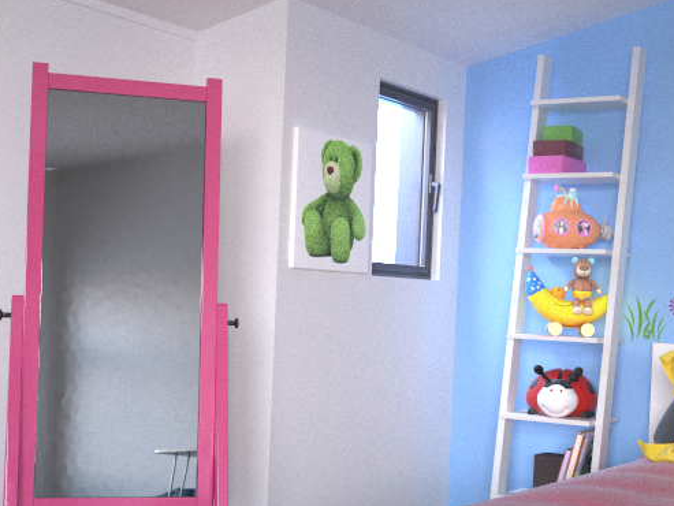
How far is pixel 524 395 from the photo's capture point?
15.0 ft

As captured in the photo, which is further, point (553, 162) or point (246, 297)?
point (553, 162)

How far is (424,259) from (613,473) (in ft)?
4.90

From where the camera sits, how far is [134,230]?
314 cm

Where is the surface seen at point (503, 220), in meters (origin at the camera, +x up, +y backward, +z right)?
(0.12, -4.67, 0.64)

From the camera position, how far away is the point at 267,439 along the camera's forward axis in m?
3.73

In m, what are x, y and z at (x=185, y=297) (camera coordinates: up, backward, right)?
(-0.12, -3.15, -0.39)

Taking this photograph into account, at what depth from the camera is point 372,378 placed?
4233mm

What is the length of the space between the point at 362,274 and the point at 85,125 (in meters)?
1.33

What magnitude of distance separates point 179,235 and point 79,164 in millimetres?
311

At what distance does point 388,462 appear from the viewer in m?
4.34

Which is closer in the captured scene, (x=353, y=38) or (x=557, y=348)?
(x=353, y=38)

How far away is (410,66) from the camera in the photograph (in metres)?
4.42

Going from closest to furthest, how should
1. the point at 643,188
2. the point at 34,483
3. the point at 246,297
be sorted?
the point at 34,483 < the point at 246,297 < the point at 643,188

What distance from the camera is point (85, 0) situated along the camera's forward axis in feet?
11.6

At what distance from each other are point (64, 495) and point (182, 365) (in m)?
0.44

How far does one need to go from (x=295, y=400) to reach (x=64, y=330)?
1003 millimetres

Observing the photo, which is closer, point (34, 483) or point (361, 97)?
point (34, 483)

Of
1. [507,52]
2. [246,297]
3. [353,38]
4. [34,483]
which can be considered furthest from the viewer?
[507,52]

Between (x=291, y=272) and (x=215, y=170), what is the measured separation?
2.28ft

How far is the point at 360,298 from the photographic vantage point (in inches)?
164

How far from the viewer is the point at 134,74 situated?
3.74 metres

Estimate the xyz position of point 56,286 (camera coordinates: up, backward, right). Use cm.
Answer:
(-9, -306, -71)
